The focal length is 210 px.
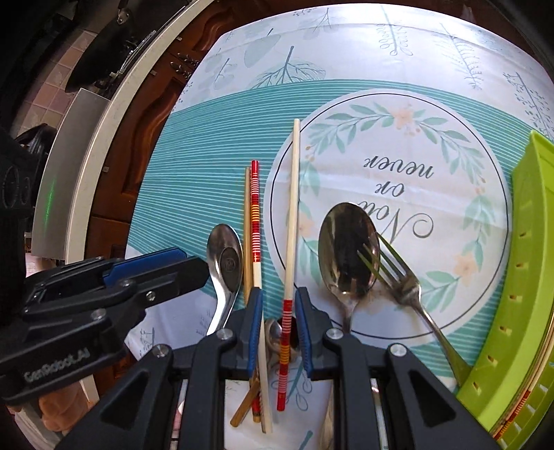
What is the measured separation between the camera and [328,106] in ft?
0.516

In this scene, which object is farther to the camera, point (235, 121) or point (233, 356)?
point (235, 121)

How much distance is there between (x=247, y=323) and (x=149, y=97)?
0.485m

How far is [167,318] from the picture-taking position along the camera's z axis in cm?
21.4

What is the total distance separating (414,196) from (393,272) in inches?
2.12

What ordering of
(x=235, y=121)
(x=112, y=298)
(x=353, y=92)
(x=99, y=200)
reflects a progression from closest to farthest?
(x=112, y=298) → (x=353, y=92) → (x=235, y=121) → (x=99, y=200)

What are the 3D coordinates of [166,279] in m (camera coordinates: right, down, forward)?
(-0.056, 0.021, 0.094)

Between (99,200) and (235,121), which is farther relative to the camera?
(99,200)

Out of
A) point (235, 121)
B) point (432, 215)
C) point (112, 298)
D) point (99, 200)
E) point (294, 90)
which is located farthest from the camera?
point (99, 200)

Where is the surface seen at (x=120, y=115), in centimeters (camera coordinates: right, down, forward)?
(-30.1, -23.6, 26.9)

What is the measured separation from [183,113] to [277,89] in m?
0.166

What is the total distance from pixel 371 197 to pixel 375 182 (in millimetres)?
11

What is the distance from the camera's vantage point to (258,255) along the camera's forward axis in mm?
157

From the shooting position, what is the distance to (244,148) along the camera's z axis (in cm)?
19.1

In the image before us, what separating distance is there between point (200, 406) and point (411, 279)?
13.1cm

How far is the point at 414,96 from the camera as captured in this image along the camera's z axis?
12.3cm

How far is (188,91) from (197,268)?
1.076 feet

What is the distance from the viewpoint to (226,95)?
22.1cm

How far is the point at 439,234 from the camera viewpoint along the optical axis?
0.110 m

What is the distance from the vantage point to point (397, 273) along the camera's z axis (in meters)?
0.120

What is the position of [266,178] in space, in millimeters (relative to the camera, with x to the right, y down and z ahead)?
(-10, -51, 174)

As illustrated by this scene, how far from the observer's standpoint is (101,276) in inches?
3.85

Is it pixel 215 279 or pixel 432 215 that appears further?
pixel 215 279
